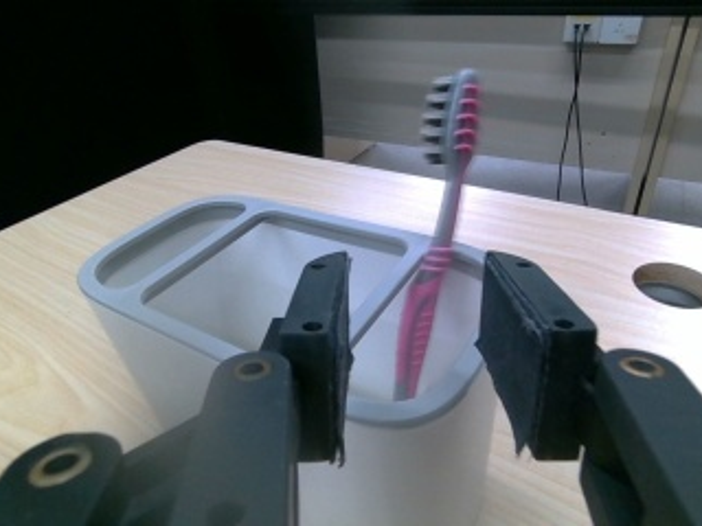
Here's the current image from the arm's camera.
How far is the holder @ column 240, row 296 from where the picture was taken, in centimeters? 22.9
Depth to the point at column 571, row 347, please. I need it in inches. 2.8
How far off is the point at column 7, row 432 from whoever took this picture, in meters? 0.266
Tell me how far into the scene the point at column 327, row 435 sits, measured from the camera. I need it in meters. 0.077
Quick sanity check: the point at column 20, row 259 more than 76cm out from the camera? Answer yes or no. no
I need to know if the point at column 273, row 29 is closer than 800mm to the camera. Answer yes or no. no
